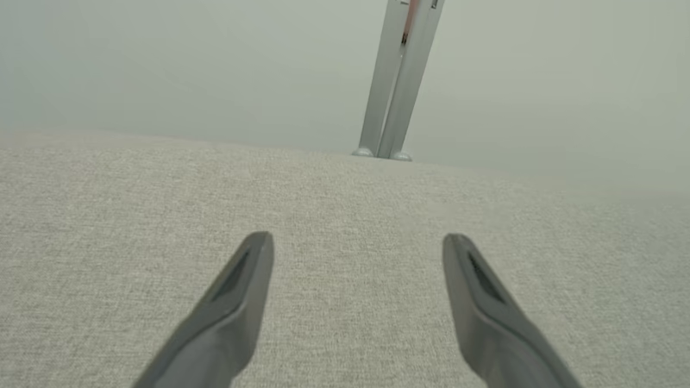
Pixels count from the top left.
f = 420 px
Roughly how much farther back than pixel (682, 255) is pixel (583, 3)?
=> 0.302 m
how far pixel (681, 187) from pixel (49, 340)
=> 1.034 m
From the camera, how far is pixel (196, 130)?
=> 0.656 m
